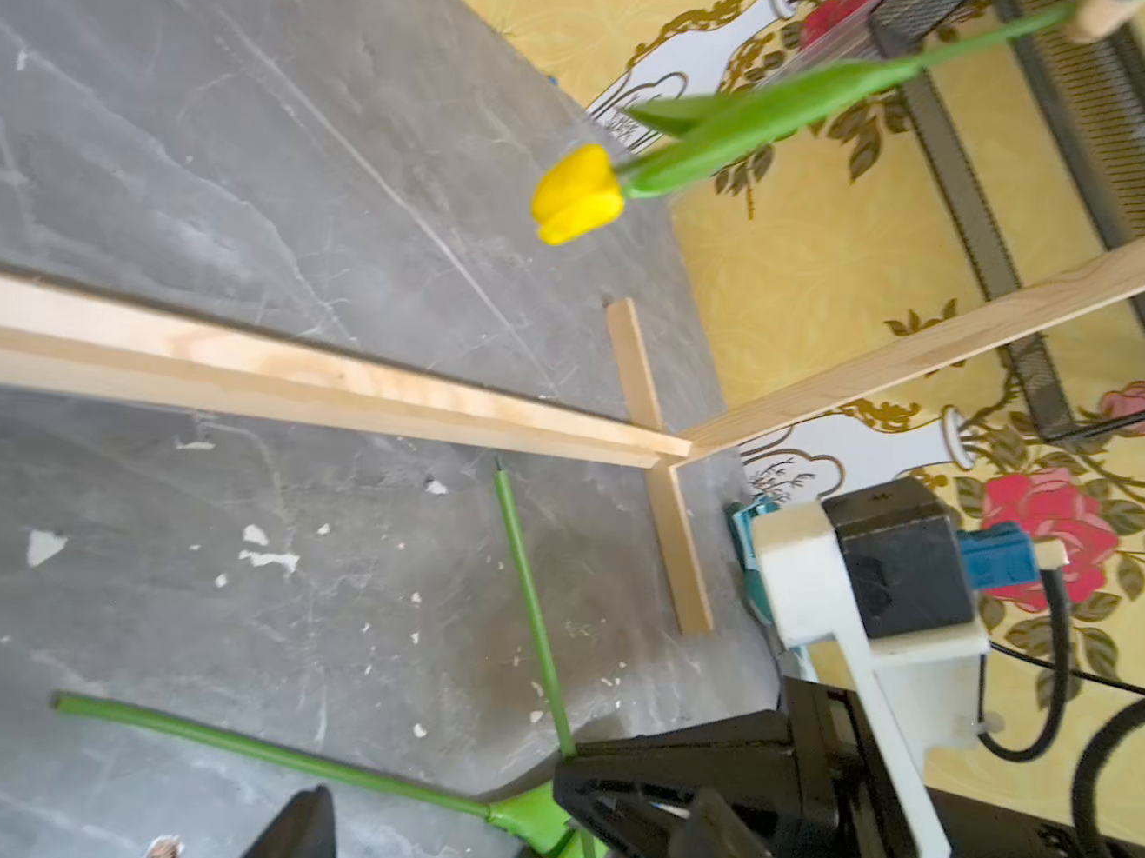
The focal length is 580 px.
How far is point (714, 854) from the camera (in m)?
0.080
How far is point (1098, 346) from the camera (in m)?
0.539
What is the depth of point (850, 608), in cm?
13.9
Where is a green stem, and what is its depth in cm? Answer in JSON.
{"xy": [70, 702], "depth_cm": 17.3}
